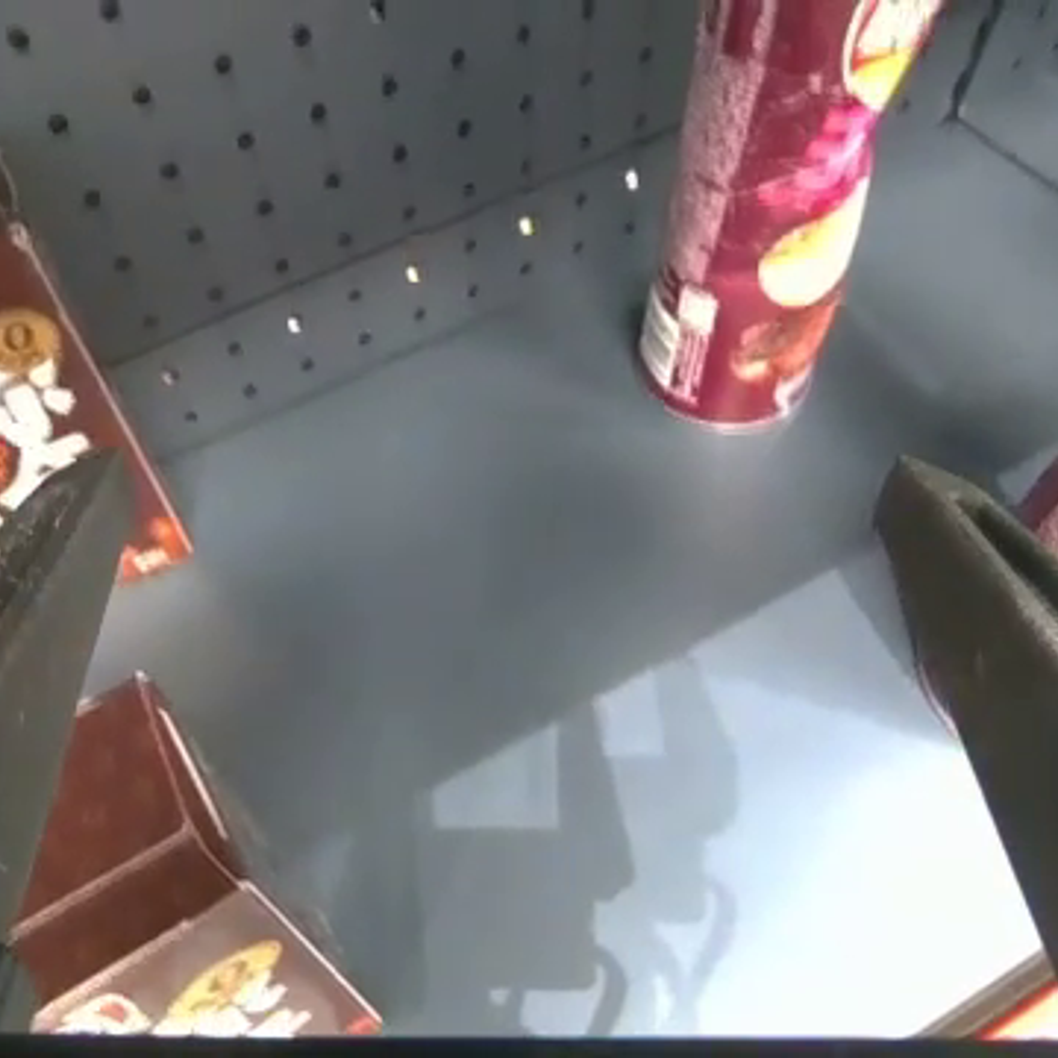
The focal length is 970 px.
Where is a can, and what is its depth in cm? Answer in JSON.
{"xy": [803, 60], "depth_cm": 23.8}
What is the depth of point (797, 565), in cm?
32.7
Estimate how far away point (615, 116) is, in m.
0.357
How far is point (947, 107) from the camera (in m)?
0.448
